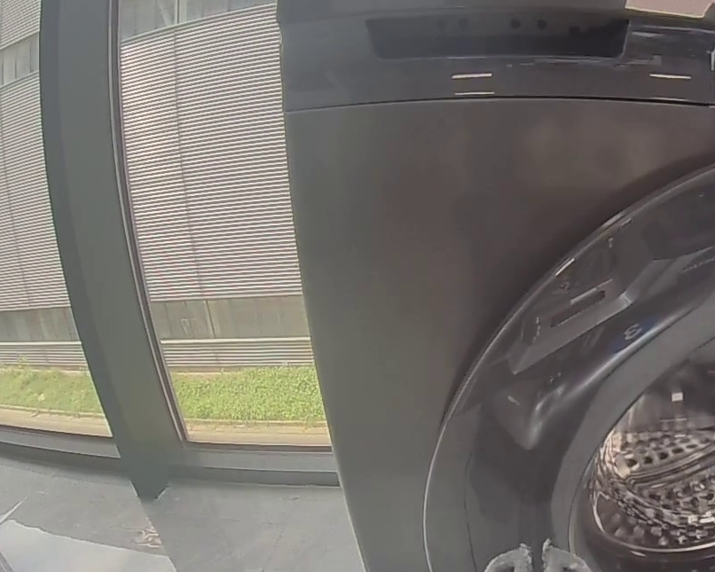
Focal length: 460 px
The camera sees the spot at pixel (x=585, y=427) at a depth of 21 cm.
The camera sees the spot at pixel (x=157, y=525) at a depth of 98 cm.
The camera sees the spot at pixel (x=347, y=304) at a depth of 25 cm.
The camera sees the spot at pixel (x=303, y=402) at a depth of 108 cm.
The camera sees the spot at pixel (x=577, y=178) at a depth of 20 cm.
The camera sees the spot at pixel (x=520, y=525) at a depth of 23 cm.
